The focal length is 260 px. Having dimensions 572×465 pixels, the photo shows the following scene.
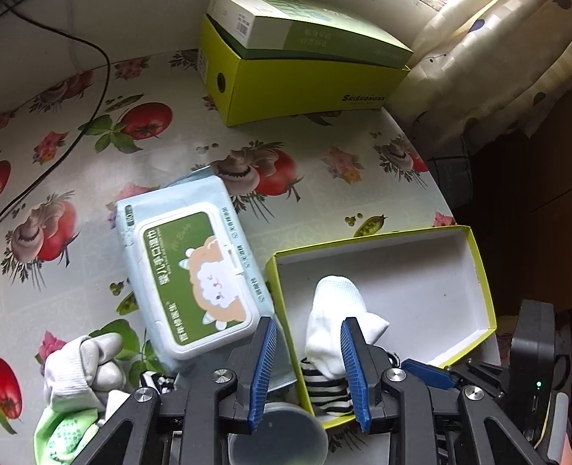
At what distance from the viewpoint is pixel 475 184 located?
2.540 ft

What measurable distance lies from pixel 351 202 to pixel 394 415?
0.852ft

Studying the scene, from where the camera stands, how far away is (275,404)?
0.485 ft

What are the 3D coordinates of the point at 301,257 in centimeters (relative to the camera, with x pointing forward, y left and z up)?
(24.1, -1.4, -2.3)

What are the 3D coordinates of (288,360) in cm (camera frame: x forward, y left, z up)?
(18.2, -0.1, -9.6)

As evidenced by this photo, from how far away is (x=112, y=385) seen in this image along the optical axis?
0.14 m

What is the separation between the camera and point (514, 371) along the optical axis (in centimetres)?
8.5

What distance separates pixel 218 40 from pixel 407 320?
1.235ft

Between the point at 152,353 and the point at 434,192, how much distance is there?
1.350 ft

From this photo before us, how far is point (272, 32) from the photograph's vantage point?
0.19 m

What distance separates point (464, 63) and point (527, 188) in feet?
2.12

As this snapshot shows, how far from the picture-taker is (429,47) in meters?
0.34

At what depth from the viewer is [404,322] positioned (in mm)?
255

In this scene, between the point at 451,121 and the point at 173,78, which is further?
the point at 451,121

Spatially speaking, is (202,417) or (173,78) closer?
(202,417)

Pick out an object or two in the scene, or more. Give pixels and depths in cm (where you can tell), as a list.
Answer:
- clear round lid [278, 447]
- white sock [336, 314]: 19.2 cm
- flowered worktop [308, 176]: 29.7 cm

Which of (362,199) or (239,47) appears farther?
(362,199)

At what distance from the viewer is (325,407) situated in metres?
0.19
